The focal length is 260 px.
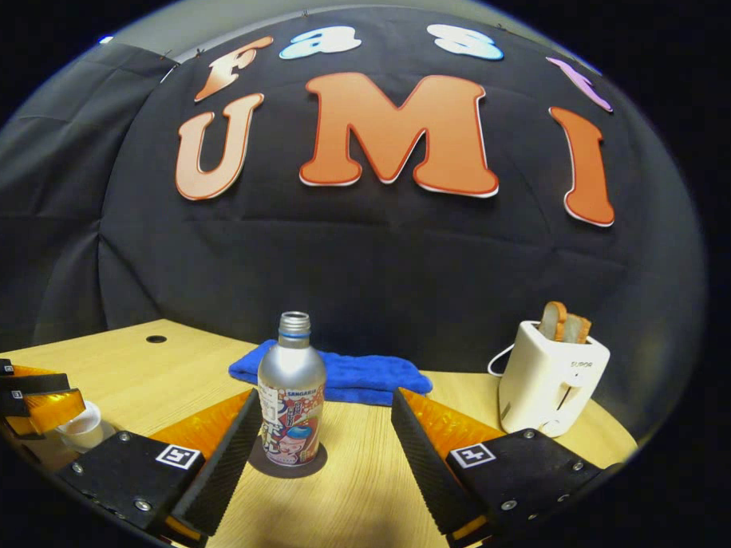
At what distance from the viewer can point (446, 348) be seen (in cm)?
40.4

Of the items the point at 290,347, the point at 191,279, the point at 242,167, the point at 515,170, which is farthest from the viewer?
the point at 191,279

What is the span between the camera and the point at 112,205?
436 mm

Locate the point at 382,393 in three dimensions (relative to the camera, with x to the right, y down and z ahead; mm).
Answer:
(30, 187, 319)

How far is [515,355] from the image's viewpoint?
1.029 feet

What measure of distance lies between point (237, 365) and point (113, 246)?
597mm

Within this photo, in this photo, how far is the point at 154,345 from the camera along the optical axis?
0.352 m

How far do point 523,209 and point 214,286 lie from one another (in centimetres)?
58.7

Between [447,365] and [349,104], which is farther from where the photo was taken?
[447,365]

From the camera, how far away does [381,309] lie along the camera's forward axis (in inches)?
15.89

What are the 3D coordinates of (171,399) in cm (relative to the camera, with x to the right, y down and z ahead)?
(-24.2, 18.4, 22.0)

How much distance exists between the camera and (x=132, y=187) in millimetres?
428

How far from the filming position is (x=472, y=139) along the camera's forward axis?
318 mm

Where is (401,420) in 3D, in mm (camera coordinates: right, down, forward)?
(23, 87, 114)

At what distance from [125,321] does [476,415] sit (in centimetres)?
89.6

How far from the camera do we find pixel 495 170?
1.058 feet

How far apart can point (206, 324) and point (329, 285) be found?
320 millimetres

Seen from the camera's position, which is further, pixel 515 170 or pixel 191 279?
pixel 191 279

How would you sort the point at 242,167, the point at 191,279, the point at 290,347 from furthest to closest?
1. the point at 191,279
2. the point at 242,167
3. the point at 290,347

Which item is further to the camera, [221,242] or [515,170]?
[221,242]

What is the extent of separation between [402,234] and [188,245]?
440mm

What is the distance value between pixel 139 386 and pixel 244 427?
0.302 m

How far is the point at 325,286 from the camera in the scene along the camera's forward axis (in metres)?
0.411
